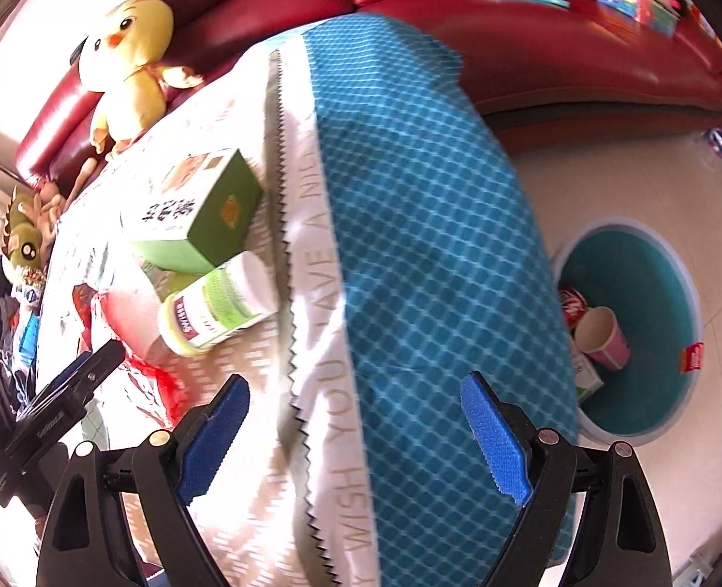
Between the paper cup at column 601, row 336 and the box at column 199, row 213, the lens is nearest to the box.
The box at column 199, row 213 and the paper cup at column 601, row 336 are 18.7 inches apart.
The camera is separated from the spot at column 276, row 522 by 6.5 inches.
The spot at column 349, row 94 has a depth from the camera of 10.2 inches.
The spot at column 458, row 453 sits 6.0 inches from the camera.
